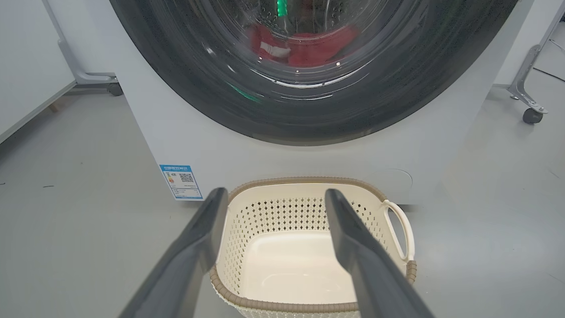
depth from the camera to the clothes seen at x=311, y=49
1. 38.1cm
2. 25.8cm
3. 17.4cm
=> 1
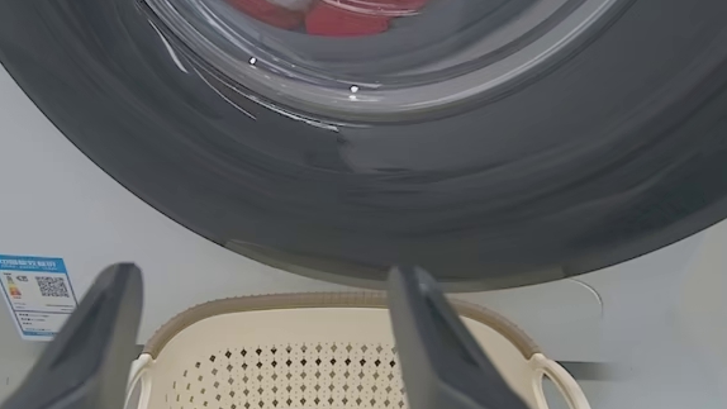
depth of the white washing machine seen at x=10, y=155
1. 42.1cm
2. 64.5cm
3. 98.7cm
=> 1
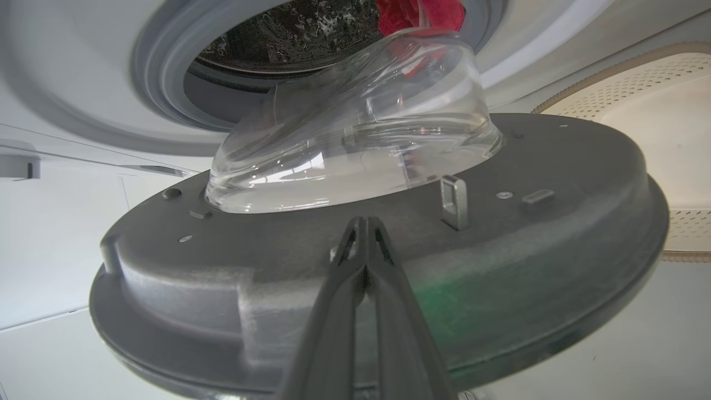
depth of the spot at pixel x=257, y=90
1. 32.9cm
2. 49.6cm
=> 1
